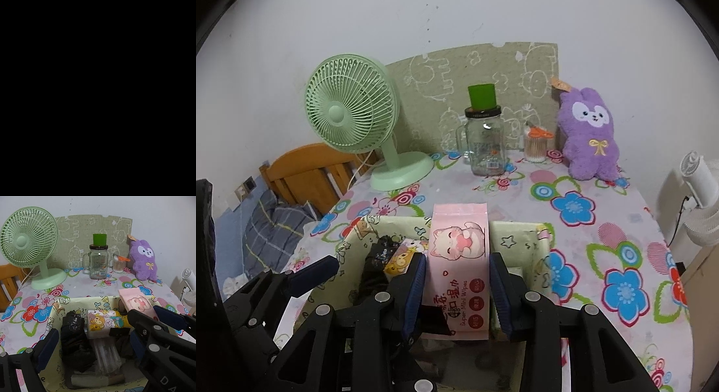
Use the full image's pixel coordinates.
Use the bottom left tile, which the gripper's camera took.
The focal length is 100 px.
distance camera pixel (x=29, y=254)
around 24.3 cm
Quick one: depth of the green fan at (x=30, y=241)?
around 21.5 cm
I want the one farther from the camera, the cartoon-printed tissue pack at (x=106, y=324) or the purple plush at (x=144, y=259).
the purple plush
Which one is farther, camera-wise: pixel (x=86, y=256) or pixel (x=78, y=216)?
pixel (x=86, y=256)
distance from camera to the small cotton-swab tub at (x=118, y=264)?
around 45.5 cm
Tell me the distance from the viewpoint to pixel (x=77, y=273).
around 46.9 cm
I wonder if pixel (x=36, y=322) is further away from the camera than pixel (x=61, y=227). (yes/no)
no
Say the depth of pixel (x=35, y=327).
around 22.3 cm
